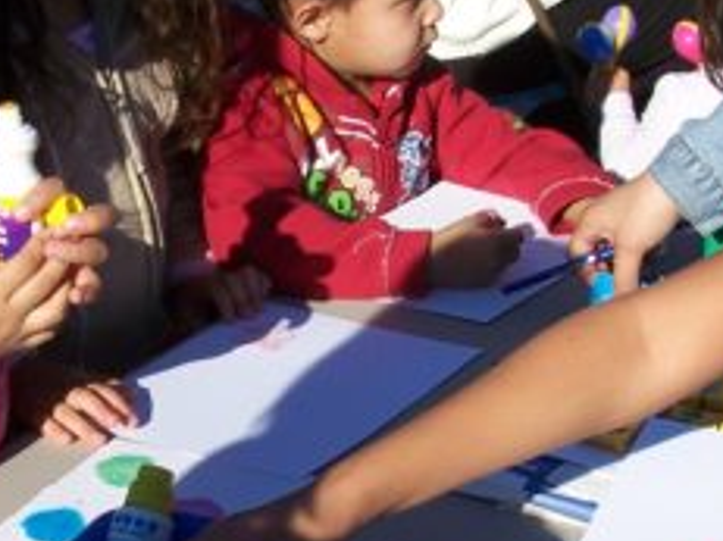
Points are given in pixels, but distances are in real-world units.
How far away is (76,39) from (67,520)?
0.68m

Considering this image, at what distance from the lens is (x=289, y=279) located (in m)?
1.97

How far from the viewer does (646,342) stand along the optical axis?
4.85ft

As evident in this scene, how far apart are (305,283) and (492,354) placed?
26 cm

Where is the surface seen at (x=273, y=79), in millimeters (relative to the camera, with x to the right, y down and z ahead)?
(-107, -231, 2191)

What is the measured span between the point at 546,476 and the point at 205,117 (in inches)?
30.0

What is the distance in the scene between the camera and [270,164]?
2.11 meters

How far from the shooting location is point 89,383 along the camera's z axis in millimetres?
1667

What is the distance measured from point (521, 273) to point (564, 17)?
61.8 inches

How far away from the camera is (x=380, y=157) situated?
7.37ft

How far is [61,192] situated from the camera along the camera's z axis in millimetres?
1410

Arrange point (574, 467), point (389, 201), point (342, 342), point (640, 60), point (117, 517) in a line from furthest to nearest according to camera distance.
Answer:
point (640, 60)
point (389, 201)
point (342, 342)
point (574, 467)
point (117, 517)

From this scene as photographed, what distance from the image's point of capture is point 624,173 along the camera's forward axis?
8.21ft

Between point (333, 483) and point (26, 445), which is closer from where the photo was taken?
point (333, 483)

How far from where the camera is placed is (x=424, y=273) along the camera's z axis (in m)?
1.95

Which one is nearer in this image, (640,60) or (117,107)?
(117,107)

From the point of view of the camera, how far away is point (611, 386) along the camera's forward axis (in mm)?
1467

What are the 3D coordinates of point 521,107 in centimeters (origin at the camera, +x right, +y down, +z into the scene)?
(27, -28, 314)

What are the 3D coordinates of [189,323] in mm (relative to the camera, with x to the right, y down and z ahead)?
(-188, 58, 1958)

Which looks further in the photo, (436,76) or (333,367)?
(436,76)

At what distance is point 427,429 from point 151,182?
74cm

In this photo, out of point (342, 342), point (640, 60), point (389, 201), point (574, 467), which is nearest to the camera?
point (574, 467)

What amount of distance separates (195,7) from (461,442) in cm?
83
